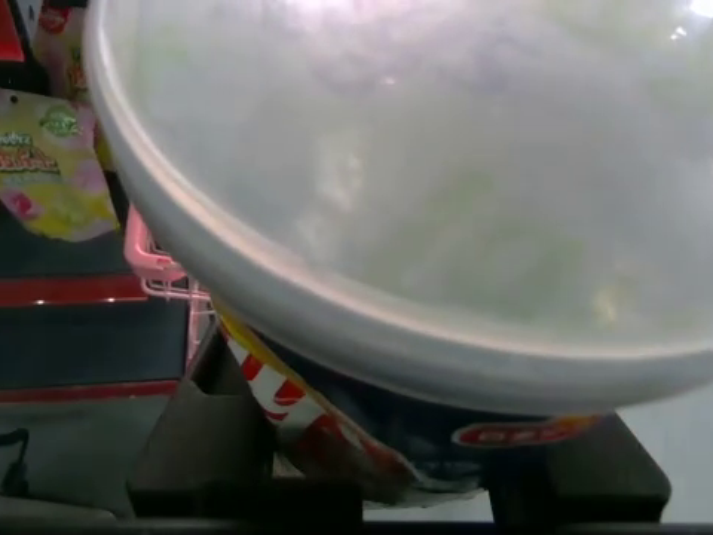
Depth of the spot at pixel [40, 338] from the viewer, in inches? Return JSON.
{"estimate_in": 37.2}
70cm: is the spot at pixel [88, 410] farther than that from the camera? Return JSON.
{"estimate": true}
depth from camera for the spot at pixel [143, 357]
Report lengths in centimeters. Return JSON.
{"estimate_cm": 97.0}
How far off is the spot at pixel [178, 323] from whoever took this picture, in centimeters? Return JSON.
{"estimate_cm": 100.5}
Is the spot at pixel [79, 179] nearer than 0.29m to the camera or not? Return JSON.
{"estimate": false}
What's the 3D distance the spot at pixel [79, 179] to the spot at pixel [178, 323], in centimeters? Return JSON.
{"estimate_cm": 50.8}
